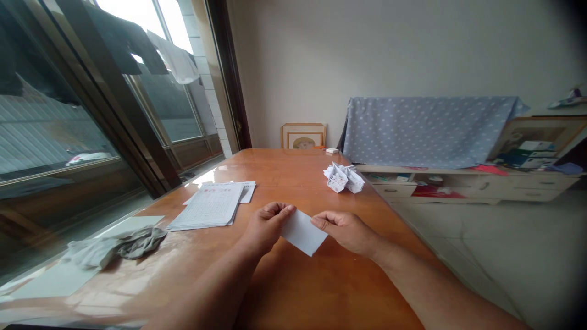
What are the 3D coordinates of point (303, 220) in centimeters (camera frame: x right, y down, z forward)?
(1.8, 14.3, 30.6)

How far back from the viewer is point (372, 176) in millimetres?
1570

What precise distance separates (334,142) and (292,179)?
1.104 metres

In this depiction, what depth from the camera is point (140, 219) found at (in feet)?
1.437

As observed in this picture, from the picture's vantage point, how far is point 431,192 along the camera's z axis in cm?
166.1

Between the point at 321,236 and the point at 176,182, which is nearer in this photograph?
the point at 321,236

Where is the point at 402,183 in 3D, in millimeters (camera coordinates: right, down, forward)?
(1109, 201, 1513)

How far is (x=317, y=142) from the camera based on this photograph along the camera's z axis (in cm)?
163.1

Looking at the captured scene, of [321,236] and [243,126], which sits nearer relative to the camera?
[321,236]

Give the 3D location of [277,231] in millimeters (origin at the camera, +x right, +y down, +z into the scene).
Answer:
(-31, 152, 268)

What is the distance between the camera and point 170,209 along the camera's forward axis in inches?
18.86

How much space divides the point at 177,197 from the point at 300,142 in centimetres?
133.0

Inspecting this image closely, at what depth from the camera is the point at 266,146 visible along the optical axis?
1656mm

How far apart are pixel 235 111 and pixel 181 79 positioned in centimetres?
129.6

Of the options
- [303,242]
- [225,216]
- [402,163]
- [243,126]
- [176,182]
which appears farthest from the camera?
[402,163]

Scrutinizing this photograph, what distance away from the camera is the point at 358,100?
1182 millimetres

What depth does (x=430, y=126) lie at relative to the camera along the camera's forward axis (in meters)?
1.315

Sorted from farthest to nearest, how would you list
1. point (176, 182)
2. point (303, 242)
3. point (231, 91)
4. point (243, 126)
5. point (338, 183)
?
point (243, 126)
point (231, 91)
point (176, 182)
point (338, 183)
point (303, 242)

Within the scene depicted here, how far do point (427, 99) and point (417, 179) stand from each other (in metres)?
1.085

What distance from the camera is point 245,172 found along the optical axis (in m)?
0.781

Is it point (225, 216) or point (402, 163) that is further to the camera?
point (402, 163)

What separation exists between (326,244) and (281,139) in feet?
4.859

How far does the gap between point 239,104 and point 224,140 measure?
0.496 m
